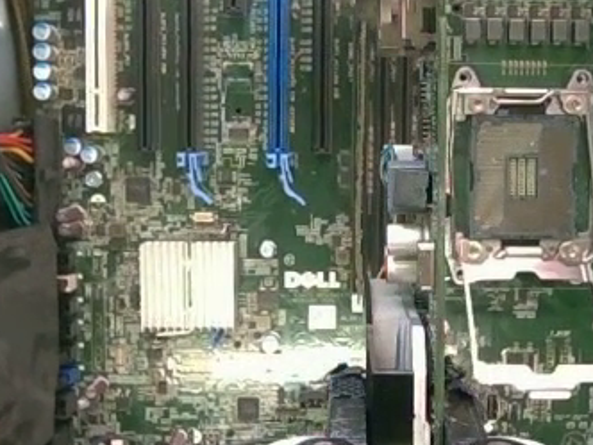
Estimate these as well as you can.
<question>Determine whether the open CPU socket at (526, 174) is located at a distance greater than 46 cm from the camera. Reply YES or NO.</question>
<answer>NO.</answer>
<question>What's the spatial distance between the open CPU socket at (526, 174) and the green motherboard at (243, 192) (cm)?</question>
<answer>13.4 cm.</answer>
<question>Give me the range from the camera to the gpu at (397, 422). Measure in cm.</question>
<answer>13.0 cm.</answer>
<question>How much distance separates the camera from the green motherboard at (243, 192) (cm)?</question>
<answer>33.7 cm.</answer>
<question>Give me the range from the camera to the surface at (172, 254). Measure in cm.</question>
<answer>34.0 cm.</answer>
